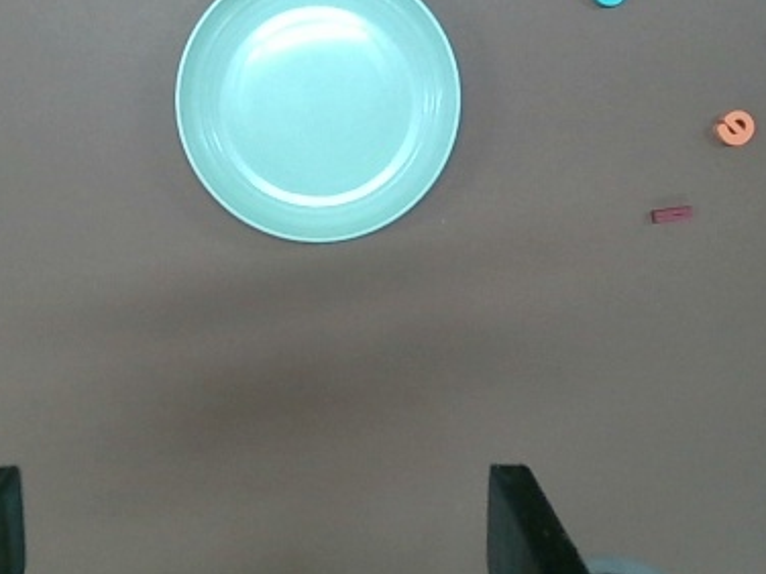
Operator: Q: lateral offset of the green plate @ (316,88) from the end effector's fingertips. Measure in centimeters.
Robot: 1.6 to the right
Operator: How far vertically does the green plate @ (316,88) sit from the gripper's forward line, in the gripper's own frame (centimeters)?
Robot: 9.5 up
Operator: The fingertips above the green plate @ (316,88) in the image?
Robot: no
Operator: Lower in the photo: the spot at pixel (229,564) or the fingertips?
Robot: the spot at pixel (229,564)
